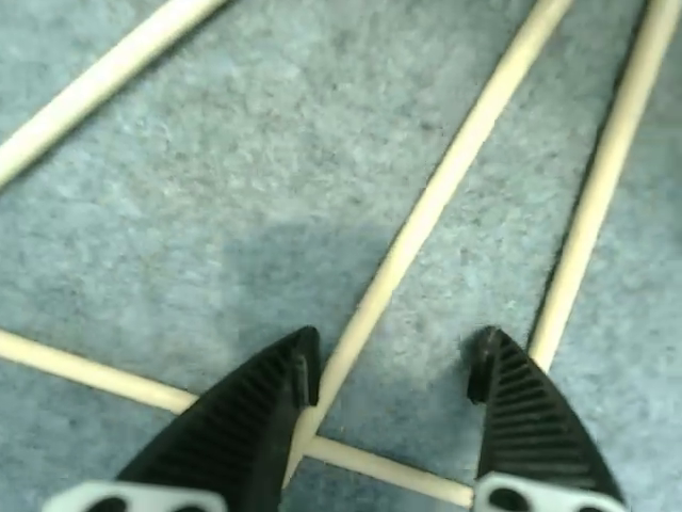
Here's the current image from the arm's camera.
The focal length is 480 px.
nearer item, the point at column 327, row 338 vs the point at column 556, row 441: point at column 556, row 441
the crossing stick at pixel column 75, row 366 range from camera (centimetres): 12.9
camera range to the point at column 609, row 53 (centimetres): 11.3
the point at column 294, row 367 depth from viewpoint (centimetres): 11.1
